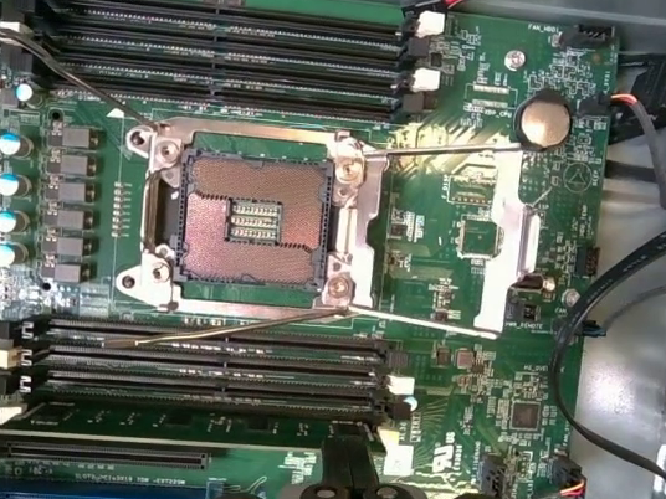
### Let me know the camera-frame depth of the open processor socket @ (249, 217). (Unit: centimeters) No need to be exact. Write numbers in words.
nineteen centimetres

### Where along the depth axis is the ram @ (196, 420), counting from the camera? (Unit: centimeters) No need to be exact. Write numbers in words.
eighteen centimetres

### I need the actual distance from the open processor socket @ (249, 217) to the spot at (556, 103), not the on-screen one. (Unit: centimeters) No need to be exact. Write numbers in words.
thirteen centimetres

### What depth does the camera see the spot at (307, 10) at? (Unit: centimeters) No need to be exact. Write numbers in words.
nineteen centimetres

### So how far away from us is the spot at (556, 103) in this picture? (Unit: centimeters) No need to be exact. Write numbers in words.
twenty centimetres

